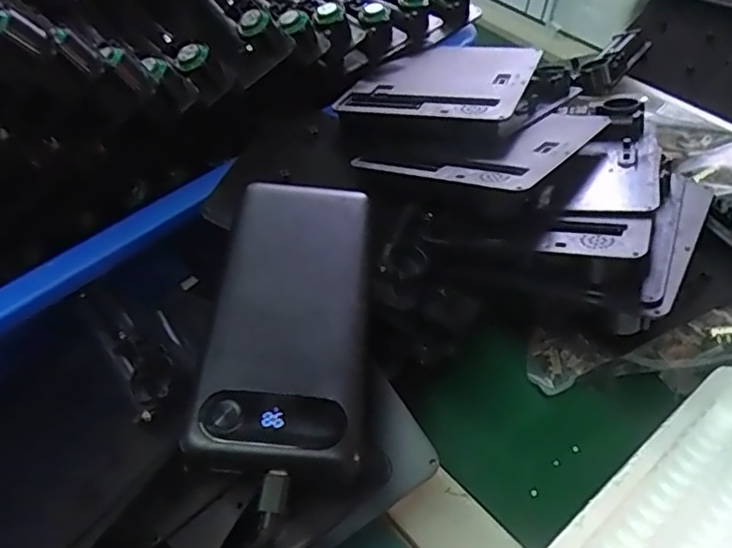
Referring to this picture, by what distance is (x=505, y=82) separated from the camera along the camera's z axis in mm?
392

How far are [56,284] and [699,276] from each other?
1.141 feet

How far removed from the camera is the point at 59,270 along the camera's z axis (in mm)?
310

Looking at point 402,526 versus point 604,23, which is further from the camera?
point 604,23

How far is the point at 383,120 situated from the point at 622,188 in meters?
0.146

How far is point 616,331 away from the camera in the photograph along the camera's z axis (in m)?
0.298

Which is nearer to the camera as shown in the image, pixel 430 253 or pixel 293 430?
pixel 293 430

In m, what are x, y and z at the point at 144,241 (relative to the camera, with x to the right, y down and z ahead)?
(-0.122, -0.018, 0.332)

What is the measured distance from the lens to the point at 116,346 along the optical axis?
29.1 centimetres

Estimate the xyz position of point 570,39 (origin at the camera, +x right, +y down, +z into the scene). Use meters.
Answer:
(0.217, -0.249, 0.640)

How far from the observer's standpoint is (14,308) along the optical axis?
29.3cm

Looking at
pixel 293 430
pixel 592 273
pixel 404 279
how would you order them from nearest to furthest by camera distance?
pixel 293 430
pixel 592 273
pixel 404 279

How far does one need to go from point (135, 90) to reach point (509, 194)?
19.9 centimetres

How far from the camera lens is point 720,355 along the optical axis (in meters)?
0.350

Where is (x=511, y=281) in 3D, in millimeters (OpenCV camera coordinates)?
(76, 4, 316)

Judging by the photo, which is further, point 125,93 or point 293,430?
point 125,93

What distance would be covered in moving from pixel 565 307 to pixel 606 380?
0.328ft

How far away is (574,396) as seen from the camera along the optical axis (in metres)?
0.370

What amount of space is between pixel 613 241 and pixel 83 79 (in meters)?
0.268

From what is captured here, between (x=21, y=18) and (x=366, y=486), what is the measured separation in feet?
0.854

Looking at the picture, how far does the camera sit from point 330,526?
10.54 inches

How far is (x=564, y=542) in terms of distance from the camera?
27.3 centimetres

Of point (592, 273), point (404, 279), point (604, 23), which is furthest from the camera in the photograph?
point (604, 23)
